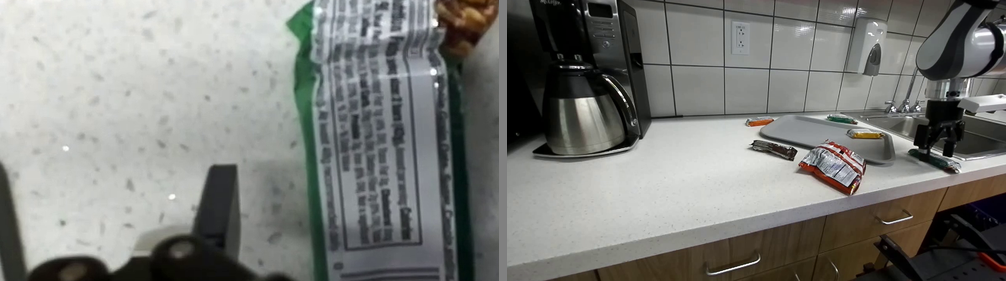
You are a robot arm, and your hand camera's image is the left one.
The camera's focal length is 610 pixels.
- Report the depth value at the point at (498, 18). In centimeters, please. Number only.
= 15.8
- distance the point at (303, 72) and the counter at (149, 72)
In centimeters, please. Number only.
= 4.7
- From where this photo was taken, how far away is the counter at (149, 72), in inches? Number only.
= 6.8
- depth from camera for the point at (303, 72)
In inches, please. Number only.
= 5.9
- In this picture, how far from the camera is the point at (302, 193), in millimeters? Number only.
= 176
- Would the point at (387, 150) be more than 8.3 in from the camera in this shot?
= no
